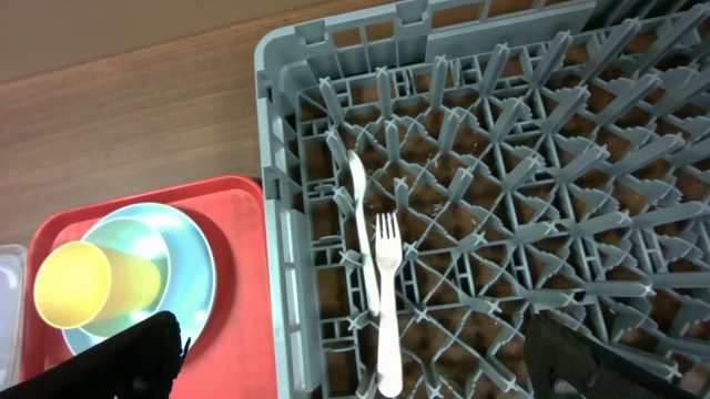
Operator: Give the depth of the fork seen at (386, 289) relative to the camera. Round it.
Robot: 33 centimetres
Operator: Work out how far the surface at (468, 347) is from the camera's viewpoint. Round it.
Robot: 33 centimetres
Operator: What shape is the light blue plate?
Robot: The light blue plate is round.
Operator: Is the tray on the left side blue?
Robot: No, it's red.
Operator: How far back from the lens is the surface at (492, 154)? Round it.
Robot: 37 centimetres
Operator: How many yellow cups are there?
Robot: There is one yellow cup.
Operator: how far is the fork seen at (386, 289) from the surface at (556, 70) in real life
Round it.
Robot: 29 centimetres
